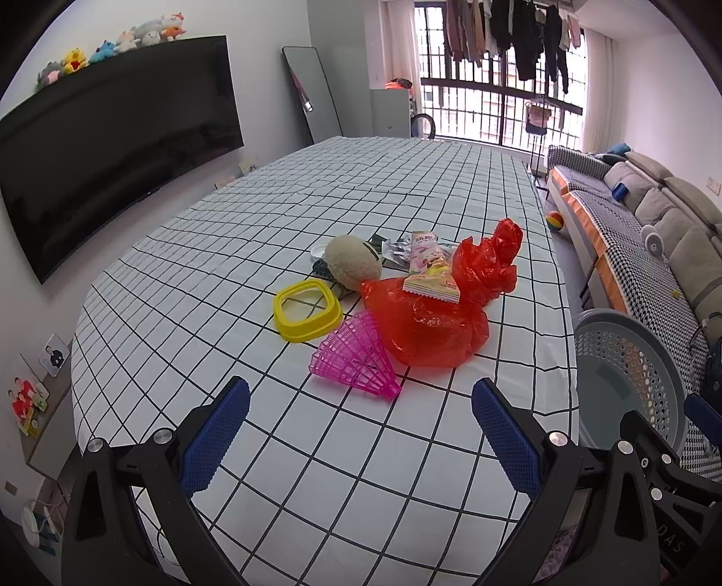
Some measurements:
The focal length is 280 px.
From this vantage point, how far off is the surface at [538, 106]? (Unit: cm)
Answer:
around 200.4 centimeters
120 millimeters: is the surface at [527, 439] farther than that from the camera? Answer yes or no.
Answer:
no
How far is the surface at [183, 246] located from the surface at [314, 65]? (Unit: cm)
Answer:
around 227.7 centimeters
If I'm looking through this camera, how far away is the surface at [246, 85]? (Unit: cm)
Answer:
around 133.0 centimeters
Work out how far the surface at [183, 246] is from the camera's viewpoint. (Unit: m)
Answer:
around 0.452 meters
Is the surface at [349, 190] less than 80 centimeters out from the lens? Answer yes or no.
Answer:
yes
